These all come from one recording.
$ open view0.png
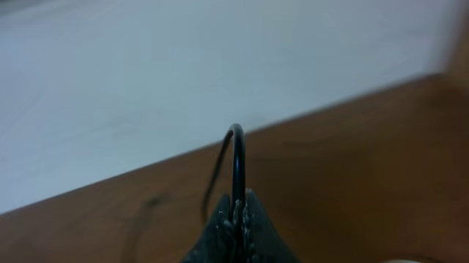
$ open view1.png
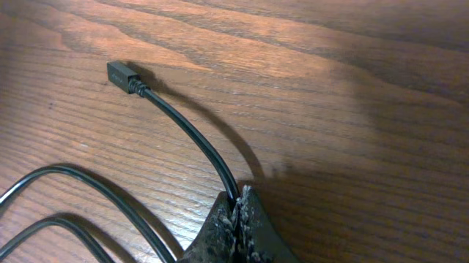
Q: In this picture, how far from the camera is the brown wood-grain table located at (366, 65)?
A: 100 mm.
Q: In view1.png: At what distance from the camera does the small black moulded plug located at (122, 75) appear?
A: 120 mm.
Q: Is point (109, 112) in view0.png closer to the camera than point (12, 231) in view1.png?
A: No.
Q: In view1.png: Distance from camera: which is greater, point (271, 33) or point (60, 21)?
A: Point (60, 21).
